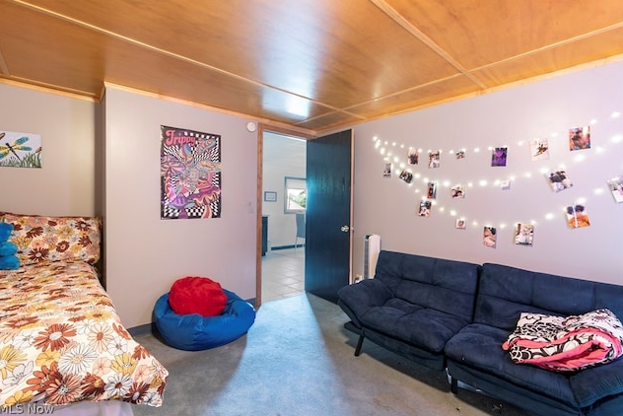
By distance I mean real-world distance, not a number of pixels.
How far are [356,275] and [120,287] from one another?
2449mm

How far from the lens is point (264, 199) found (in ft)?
23.9

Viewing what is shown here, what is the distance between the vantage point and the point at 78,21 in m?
1.67

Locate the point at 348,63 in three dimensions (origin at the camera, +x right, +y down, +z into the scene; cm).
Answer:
(27, -105, 214)

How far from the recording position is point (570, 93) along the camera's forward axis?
214 centimetres

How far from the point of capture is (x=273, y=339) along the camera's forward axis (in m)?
2.73

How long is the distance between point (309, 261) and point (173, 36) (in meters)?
3.13

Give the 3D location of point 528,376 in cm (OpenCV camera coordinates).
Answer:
(117, 90, 159)

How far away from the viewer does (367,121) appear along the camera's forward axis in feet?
11.7

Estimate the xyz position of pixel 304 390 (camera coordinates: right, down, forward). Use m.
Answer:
(-0.05, 1.24, 2.00)

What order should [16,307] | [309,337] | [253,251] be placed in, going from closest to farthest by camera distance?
[16,307] < [309,337] < [253,251]

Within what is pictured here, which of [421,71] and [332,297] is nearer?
[421,71]

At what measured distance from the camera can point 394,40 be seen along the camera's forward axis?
184 cm

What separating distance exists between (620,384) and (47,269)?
11.5 ft

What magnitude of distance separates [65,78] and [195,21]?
1.58 meters

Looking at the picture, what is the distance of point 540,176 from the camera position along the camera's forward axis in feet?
7.46

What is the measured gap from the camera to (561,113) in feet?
7.14

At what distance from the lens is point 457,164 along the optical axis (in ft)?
8.98

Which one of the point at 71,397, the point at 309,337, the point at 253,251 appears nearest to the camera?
the point at 71,397

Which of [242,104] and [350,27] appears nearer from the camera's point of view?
[350,27]

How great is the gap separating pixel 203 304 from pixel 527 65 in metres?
3.22

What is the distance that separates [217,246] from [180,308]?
80cm

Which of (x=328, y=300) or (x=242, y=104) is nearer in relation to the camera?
(x=242, y=104)
